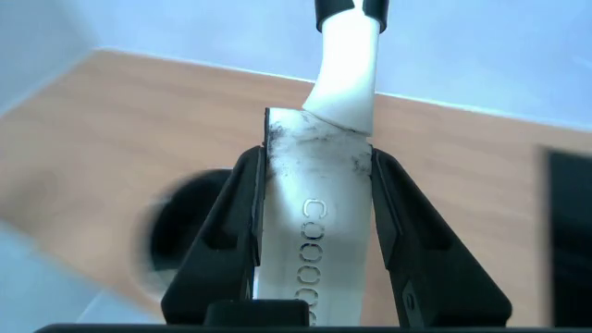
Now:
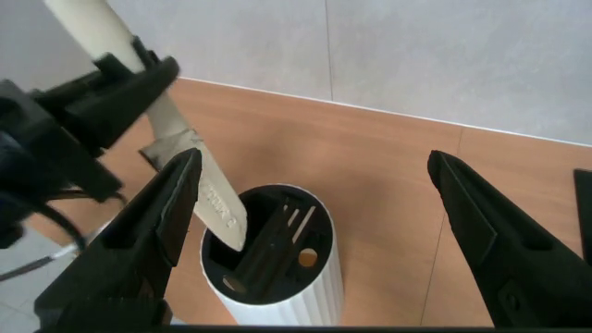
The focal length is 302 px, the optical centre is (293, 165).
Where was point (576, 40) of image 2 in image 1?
[547, 12]
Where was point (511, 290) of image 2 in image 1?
on the gripper
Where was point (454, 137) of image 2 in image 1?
[425, 115]
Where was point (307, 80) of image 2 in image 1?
[275, 55]
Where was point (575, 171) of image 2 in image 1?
[544, 149]
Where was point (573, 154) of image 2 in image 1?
[540, 133]
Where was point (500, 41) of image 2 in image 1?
[471, 12]
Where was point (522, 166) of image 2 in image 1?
[490, 146]
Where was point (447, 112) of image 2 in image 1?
[418, 89]
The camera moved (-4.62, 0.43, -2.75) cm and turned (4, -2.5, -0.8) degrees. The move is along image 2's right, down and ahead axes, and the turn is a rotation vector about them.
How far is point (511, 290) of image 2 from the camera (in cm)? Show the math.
In image 1: it moves with the camera, so can't triangulate
Estimated depth ~ 7.6 cm
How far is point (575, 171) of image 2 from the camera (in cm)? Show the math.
In image 1: (544, 149)
Lens distortion: small
Corrected for the turn = (544, 149) rotated by (-4, 2.5, 0.8) degrees = (567, 174)
Parallax in x = 567 - 575 = -8 px, too small to triangulate
Estimated depth ~ 55.3 cm
